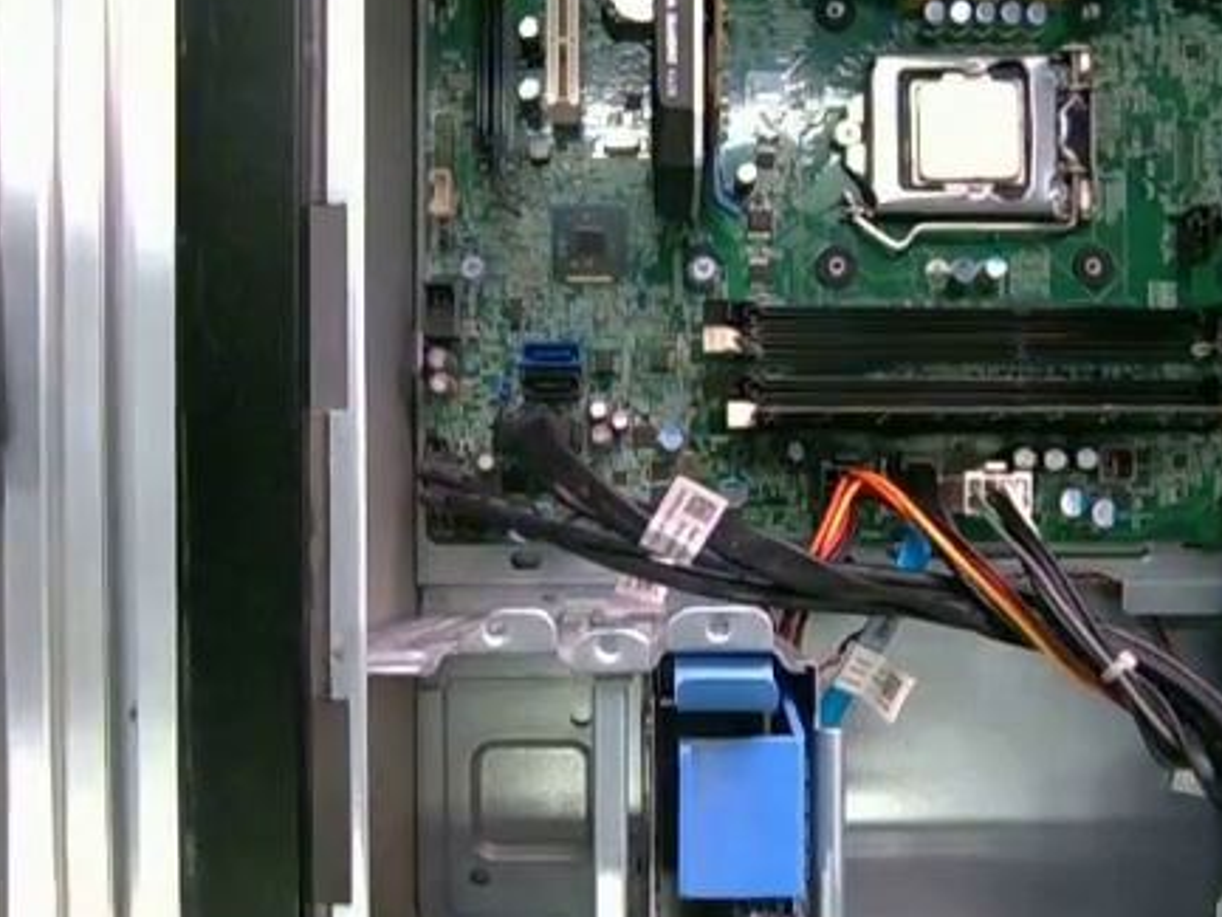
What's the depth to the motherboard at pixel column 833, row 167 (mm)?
Somewhere near 324mm.
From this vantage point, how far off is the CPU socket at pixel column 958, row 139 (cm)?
Approximately 31.9cm.
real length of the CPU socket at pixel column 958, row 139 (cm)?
Around 7.2cm long.
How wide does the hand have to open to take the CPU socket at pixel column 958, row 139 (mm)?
It measures about 51mm.
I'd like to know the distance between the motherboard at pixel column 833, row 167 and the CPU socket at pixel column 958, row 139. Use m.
0.036m
